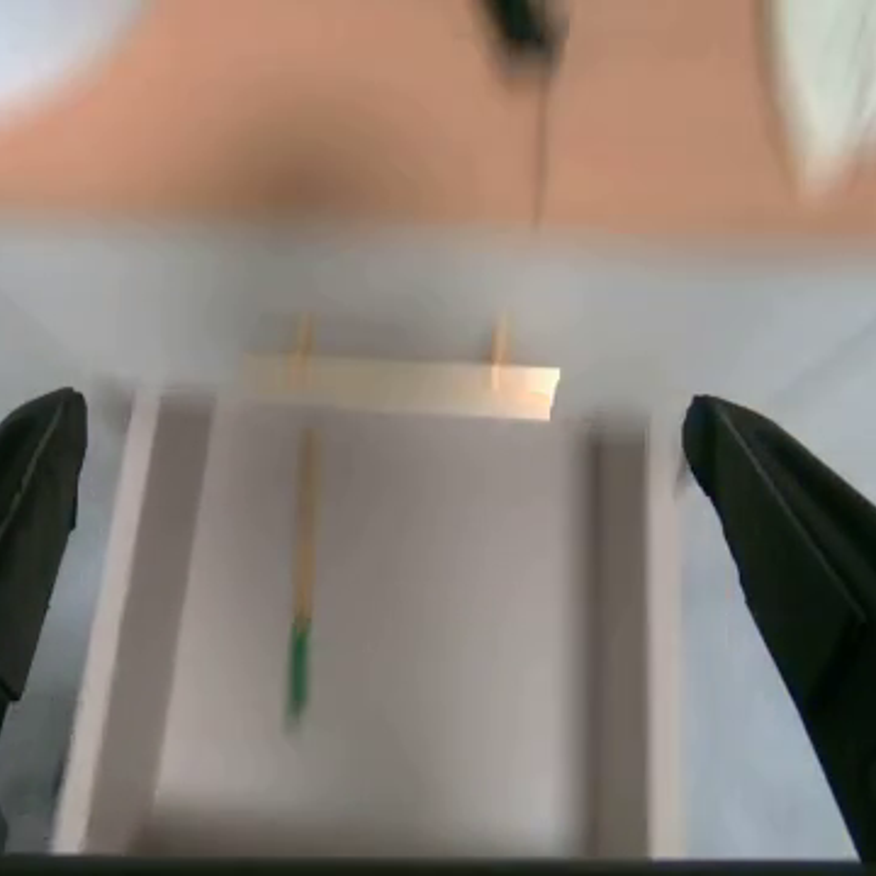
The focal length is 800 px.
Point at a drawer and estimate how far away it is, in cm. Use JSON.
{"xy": [478, 743], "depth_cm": 59.2}
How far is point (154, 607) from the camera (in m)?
0.566
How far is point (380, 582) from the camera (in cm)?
64.0
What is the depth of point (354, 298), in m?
0.375
